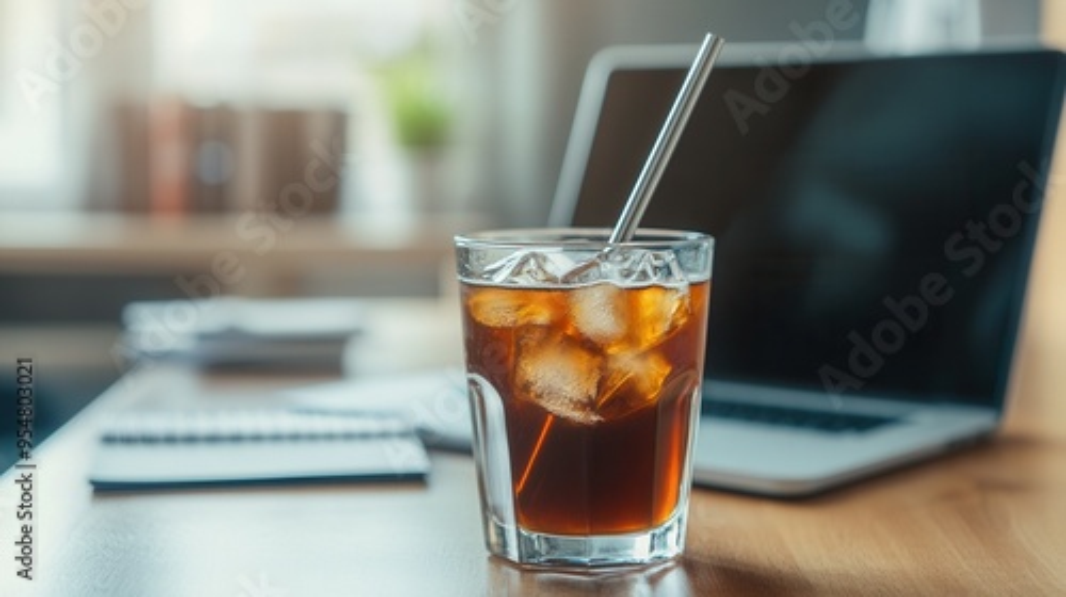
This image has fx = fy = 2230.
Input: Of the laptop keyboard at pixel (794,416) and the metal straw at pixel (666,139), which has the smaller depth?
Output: the metal straw
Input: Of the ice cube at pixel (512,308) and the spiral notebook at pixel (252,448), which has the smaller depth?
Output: the ice cube
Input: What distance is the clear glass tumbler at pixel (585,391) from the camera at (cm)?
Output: approximately 77.9cm
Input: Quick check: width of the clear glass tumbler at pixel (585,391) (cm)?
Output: approximately 8.1cm
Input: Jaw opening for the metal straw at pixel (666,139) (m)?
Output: approximately 0.007m
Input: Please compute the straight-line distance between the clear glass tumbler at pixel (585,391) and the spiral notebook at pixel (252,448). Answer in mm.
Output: approximately 241mm
